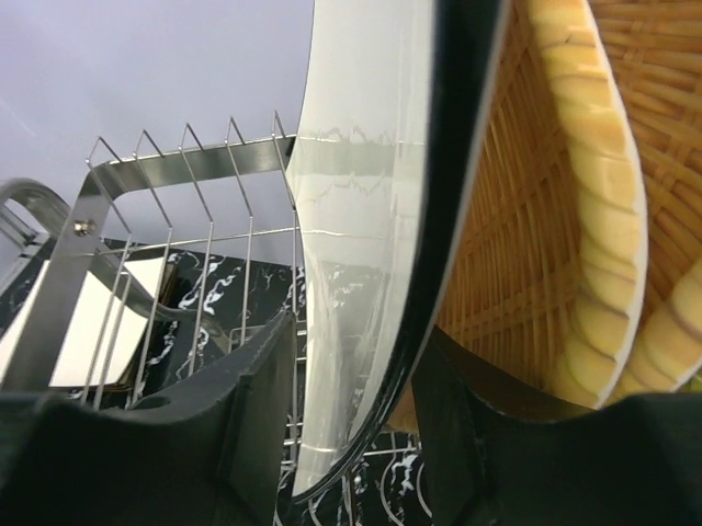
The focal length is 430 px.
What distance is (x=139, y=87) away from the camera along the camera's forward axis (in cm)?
46.3

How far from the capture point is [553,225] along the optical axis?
0.321 feet

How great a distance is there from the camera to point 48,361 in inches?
9.20

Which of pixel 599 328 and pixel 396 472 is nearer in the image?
pixel 599 328

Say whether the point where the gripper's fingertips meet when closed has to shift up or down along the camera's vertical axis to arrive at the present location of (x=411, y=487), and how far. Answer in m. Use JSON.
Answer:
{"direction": "down", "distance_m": 0.232}

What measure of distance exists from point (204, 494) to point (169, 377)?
0.599 metres

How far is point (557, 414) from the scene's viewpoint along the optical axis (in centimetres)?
6.6

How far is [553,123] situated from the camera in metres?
0.090

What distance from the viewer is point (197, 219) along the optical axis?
65.2cm

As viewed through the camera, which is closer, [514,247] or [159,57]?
[514,247]

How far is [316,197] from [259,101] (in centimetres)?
27.2

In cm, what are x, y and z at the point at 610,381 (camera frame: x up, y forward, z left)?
(-2.2, 8.3, -5.0)

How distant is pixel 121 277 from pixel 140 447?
31.9cm

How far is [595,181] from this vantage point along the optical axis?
79 millimetres

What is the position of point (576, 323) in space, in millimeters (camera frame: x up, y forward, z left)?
(-11, 85, -44)

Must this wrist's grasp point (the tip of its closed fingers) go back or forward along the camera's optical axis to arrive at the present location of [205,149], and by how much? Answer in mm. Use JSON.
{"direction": "forward", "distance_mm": 144}

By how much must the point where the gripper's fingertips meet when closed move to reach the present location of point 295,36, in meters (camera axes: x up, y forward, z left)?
(0.223, 0.226, 0.051)

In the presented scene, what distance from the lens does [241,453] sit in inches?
3.07

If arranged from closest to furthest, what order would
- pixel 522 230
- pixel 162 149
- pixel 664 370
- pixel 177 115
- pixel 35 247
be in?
pixel 664 370 < pixel 522 230 < pixel 177 115 < pixel 162 149 < pixel 35 247

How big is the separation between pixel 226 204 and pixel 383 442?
0.379 m

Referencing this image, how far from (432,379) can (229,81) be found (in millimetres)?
419

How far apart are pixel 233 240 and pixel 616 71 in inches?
24.51

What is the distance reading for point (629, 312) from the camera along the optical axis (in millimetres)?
77

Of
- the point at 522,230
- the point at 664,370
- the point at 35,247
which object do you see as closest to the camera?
the point at 664,370

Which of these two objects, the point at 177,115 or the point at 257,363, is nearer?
the point at 257,363

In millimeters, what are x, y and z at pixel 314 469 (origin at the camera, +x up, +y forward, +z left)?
(-84, 177, 17)

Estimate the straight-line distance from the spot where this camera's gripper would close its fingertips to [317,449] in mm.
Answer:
63
